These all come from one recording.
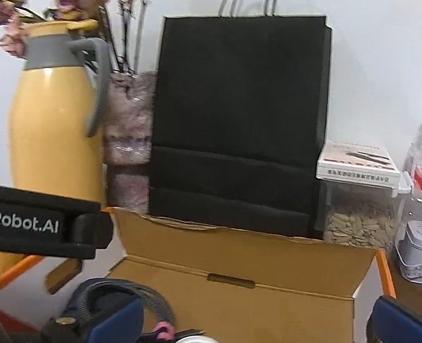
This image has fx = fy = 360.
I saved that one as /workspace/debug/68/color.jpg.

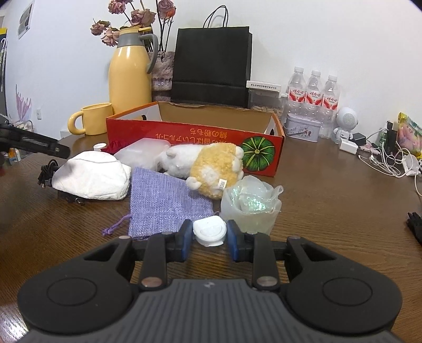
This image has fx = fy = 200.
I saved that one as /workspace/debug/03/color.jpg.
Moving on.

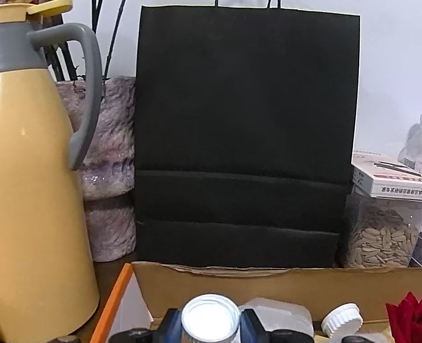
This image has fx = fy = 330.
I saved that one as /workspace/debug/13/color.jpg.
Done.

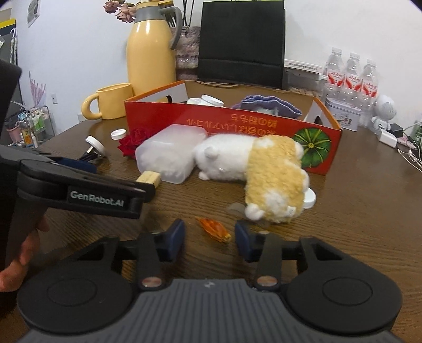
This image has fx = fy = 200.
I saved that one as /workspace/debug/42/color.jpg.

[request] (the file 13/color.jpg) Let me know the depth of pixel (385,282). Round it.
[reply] 11 in
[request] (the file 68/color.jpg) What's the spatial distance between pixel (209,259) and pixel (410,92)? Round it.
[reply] 15 in
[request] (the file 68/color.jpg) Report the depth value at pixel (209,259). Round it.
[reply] 16 in
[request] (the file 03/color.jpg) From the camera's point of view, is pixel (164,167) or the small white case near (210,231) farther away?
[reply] pixel (164,167)
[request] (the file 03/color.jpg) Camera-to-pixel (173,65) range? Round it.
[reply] 23 in
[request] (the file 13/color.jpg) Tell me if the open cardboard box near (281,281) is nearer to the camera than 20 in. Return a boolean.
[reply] true
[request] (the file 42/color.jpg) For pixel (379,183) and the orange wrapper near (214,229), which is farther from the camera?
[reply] pixel (379,183)
